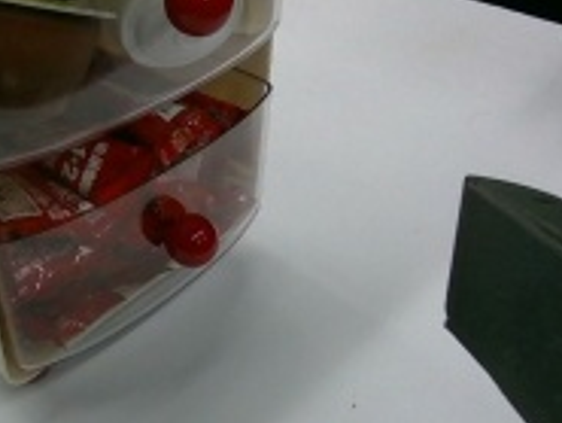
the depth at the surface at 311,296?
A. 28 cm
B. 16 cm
A

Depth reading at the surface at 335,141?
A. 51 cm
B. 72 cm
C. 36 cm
C

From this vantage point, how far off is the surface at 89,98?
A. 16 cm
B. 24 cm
A

